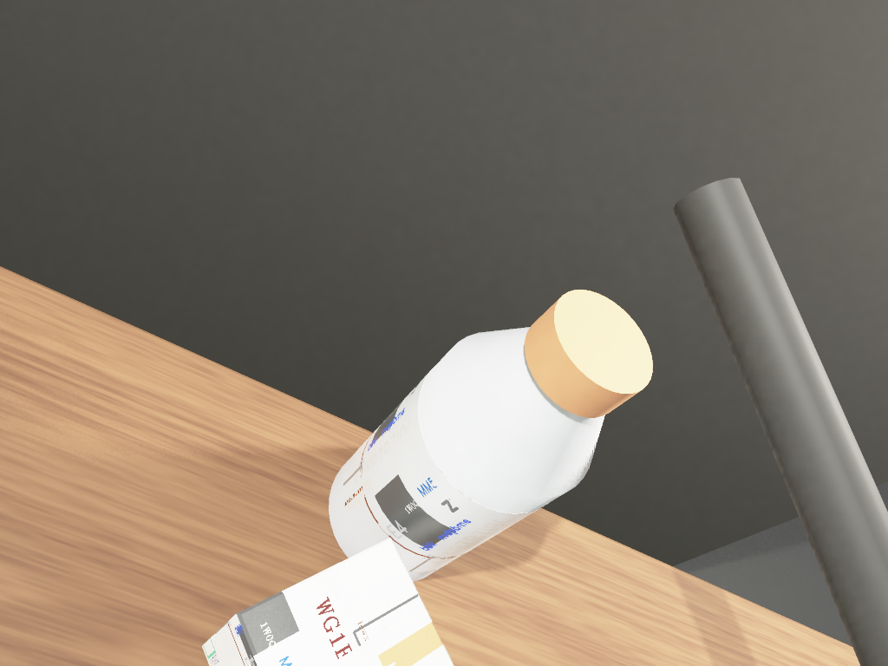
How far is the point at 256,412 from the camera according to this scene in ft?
0.824

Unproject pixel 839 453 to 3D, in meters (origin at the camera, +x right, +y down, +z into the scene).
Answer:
(0.109, 0.033, 0.185)

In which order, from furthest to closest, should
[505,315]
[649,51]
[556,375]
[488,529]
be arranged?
[505,315], [649,51], [488,529], [556,375]

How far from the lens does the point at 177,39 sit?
50.4cm

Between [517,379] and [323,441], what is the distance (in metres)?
0.113

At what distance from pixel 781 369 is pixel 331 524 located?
15.6cm

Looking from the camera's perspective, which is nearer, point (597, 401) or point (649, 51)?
point (597, 401)

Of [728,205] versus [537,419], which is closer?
[537,419]

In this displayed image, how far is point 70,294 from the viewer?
76.2 cm

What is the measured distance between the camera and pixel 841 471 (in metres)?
0.184

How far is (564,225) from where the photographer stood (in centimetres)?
56.4

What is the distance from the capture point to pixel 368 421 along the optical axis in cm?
84.2

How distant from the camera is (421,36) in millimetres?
468

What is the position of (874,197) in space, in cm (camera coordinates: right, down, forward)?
(31.6, -10.0, 49.4)

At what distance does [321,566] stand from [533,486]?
9.5 cm

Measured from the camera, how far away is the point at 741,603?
31.5 cm

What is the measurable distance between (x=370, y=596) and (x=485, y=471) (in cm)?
5.1

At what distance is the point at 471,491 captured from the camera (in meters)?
0.182

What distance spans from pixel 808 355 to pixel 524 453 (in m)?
0.089

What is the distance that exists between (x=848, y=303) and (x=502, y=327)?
302 millimetres

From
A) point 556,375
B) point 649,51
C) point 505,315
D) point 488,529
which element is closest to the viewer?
point 556,375

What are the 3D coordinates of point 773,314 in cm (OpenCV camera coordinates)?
(9.6, -0.5, 19.5)

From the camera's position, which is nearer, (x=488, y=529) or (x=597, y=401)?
(x=597, y=401)
